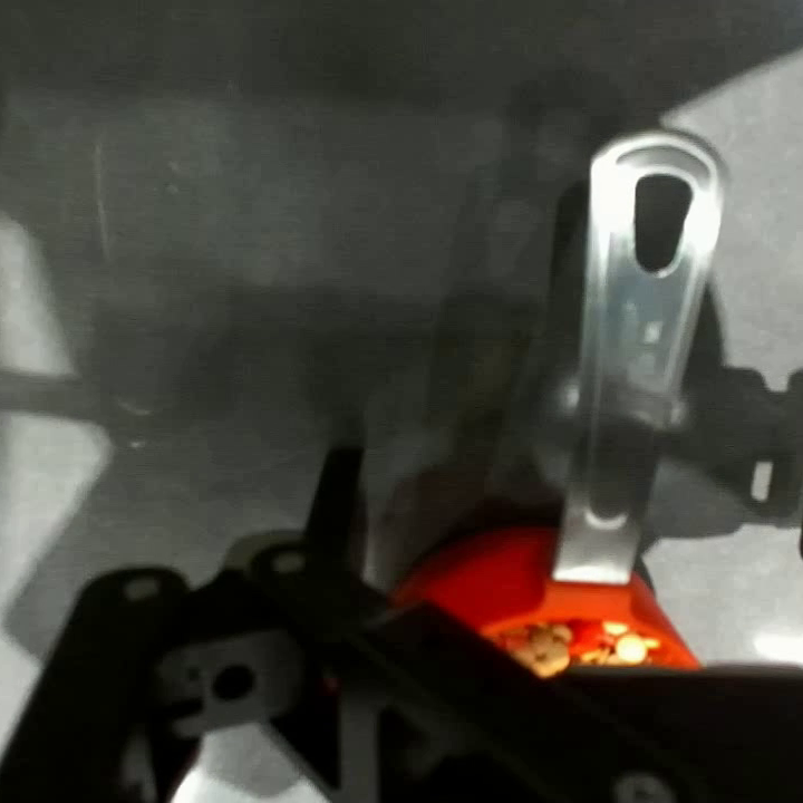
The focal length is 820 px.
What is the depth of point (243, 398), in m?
0.153
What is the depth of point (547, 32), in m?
0.136
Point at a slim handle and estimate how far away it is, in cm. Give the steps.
Position in the image: (640, 302)
Edges: (619, 583), (661, 131)
Span in the image = √((661 - 619)² + (583 - 131)²) = 454 px
Actual span ≈ 8.0 cm
Depth = focal length · actual span / span in the image = 820 · 8.0 / 454 = 14.4 cm
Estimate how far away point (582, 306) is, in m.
0.153
